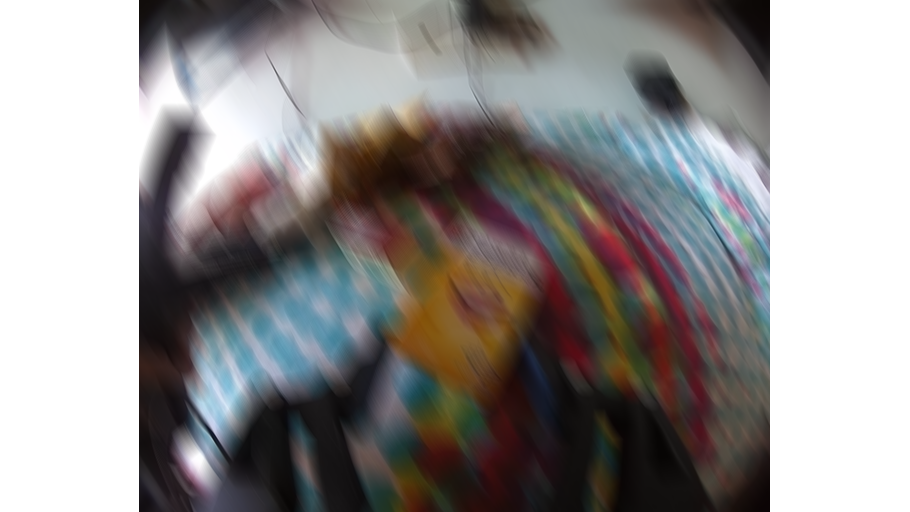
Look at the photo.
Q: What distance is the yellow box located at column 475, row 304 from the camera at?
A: Approx. 11.3 centimeters.
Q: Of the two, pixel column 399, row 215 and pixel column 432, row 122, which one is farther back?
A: Pixel column 432, row 122.
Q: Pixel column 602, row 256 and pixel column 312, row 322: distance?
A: Approx. 22.4 centimeters.
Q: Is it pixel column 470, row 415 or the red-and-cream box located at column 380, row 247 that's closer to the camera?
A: Pixel column 470, row 415.
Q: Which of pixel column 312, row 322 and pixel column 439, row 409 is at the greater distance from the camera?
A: Pixel column 312, row 322.
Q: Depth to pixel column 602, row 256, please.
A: Approx. 16.0 centimeters.
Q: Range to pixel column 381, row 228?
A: Approx. 16.2 centimeters.
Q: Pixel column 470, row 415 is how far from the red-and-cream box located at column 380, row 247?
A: Approx. 11.4 centimeters.
